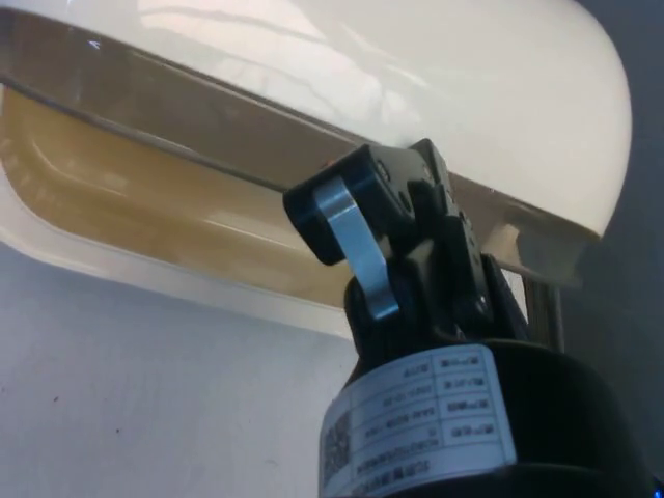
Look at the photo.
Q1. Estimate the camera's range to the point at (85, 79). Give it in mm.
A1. 214

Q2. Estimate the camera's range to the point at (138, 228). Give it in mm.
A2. 431

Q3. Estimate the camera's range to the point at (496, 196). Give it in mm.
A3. 269

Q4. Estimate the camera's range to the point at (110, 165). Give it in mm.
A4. 460

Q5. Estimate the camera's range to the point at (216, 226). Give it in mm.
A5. 497

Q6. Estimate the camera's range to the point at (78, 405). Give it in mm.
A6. 516

